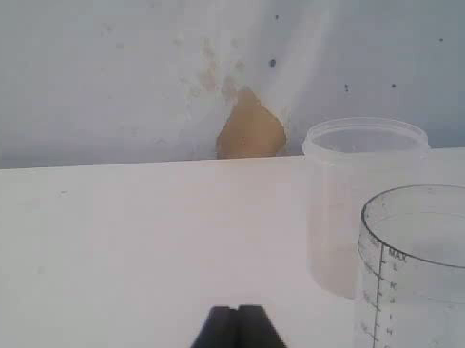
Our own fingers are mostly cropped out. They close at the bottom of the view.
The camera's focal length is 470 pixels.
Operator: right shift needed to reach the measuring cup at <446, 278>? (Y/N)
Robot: Y
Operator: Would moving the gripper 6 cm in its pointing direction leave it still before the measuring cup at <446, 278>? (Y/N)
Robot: Y
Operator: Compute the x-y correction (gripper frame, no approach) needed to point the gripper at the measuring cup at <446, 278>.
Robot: right: 9.2 cm, then down: 2.8 cm
